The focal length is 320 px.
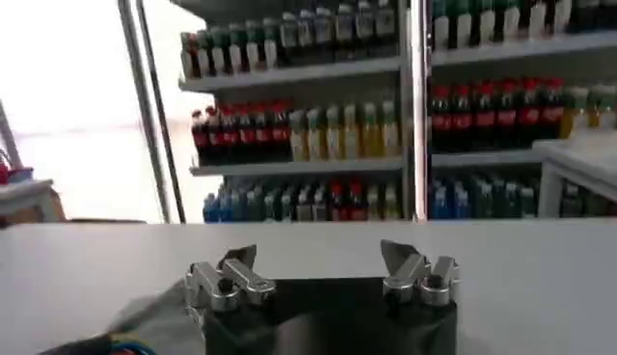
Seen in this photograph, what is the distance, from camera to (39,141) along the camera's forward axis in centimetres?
233.0

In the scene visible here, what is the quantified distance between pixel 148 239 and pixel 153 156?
186.3cm

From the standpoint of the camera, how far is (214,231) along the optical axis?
46.2 cm

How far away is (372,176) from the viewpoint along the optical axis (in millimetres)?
1283

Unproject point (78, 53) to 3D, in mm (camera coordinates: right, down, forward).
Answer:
(-1521, -846, 2056)

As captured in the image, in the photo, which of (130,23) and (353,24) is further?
(130,23)

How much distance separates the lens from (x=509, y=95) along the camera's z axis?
97.3cm

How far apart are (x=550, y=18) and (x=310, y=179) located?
3.221 feet

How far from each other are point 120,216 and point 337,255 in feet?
8.207

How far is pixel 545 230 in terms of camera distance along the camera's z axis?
14.83 inches

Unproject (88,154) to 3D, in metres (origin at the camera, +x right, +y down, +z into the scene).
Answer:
(-1.616, -0.208, 2.282)

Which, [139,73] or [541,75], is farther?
[139,73]

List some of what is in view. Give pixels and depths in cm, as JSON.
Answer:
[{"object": "shirt", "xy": [144, 323], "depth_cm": 28.5}]

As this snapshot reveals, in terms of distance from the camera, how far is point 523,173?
3.795 ft

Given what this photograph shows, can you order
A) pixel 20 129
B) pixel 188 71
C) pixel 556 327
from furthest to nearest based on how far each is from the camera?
pixel 20 129 → pixel 188 71 → pixel 556 327

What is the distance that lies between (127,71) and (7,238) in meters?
1.851

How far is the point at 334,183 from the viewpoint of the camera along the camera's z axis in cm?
127.9

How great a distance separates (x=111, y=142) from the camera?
2.208 meters
